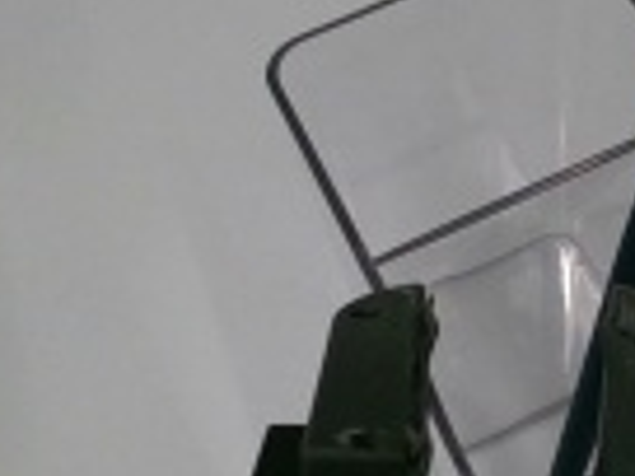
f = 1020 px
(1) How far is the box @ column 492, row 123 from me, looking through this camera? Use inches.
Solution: 8
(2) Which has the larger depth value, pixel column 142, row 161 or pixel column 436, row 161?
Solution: pixel column 142, row 161
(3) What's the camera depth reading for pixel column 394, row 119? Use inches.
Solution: 8
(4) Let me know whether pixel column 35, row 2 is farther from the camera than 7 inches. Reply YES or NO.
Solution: YES
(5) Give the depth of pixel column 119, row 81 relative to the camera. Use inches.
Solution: 12
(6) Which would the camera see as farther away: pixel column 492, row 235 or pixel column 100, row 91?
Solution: pixel column 100, row 91
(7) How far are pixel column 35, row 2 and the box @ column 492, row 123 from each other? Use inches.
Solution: 8
